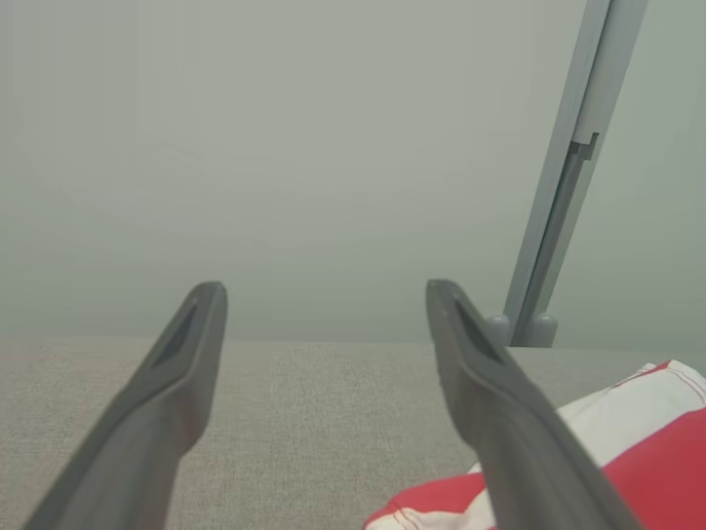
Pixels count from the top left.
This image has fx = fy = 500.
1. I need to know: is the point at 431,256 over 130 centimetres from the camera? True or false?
false
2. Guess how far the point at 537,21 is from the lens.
56.9 centimetres
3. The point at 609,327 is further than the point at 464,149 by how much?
15.6 centimetres
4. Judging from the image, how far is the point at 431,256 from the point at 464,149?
14.5 centimetres
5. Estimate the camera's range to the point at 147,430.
7.1 centimetres
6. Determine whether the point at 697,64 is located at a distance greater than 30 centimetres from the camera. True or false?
true
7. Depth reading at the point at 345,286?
67.3 centimetres
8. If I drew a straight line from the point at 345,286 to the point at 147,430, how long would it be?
60.2 centimetres
